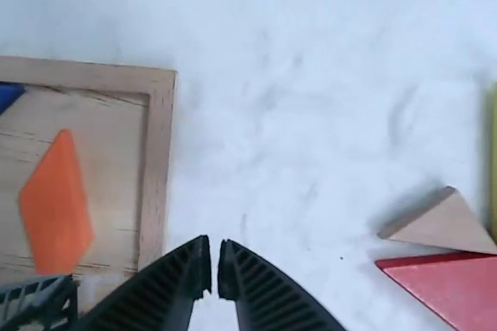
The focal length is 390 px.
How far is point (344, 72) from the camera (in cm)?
15.1
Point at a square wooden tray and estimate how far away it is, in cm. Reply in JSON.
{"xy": [161, 158], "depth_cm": 16.1}
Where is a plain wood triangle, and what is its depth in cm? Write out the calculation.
Position in the image: (445, 222)
Opposite edges: (436, 247), (445, 187)
Size in pixels = sqrt((445 - 436)^2 + (247 - 187)^2) = 61 px
True size: about 2.4 cm
Distance = focal length * true size / size in pixels = 390 * 2.4 / 61 = 15.3 cm
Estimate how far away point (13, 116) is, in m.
0.16
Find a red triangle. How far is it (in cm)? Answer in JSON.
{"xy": [454, 287], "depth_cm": 15.7}
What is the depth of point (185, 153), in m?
0.16
